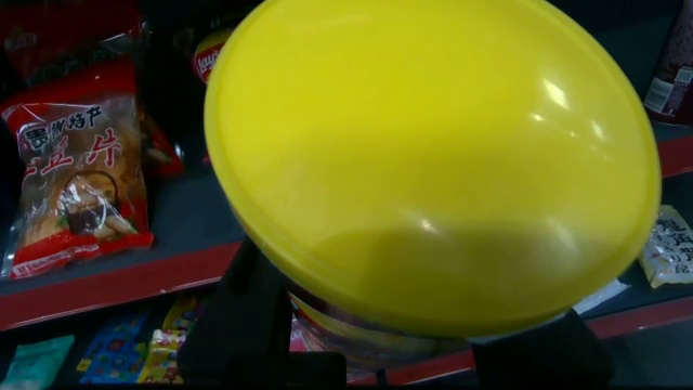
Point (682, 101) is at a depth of 36.6 centimeters.
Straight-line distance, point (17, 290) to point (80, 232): 9.7 centimeters.
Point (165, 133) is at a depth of 53.4 centimeters.
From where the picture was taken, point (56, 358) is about 77.7 centimeters away.
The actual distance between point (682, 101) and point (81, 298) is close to 68.8 centimeters.
